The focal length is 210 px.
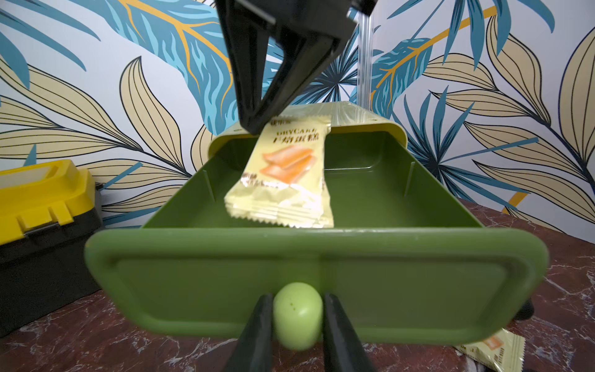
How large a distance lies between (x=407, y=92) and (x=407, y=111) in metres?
0.049

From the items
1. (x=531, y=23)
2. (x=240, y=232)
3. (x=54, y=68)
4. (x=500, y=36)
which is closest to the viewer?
(x=240, y=232)

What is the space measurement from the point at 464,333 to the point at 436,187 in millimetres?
84

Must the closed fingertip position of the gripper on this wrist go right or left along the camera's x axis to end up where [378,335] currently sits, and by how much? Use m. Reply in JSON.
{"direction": "right", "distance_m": 0.040}

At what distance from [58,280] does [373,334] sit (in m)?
0.435

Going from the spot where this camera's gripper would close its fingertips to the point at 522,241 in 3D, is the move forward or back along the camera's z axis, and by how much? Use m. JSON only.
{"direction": "back", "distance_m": 0.018}

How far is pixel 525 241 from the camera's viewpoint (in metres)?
0.077

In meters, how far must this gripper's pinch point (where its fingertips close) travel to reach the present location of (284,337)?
0.018

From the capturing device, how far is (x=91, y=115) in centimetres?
40.4

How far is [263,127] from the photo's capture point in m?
0.145

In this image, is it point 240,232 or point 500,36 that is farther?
point 500,36

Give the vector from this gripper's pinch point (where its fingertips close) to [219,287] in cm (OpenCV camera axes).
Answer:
(-3.5, -0.6, 0.0)

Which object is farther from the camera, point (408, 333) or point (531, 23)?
point (531, 23)

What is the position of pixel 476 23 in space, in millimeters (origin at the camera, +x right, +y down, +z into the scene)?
(390, -328, 451)

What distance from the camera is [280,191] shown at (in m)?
0.096

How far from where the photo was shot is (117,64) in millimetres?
406

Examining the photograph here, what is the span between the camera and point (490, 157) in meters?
0.491

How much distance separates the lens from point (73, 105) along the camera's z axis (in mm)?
388

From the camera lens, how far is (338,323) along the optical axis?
0.073 metres

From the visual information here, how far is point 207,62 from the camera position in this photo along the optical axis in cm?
48.4

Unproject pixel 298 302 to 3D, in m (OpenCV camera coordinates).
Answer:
(0.001, 0.043, 0.081)

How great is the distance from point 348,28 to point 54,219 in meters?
0.397

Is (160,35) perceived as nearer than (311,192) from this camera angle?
No

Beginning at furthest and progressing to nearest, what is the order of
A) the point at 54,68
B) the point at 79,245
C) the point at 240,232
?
the point at 54,68
the point at 79,245
the point at 240,232

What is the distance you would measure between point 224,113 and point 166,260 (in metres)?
0.503

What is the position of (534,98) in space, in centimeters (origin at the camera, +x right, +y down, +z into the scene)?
(46.8, -16.0, 40.9)

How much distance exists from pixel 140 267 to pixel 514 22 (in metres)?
0.673
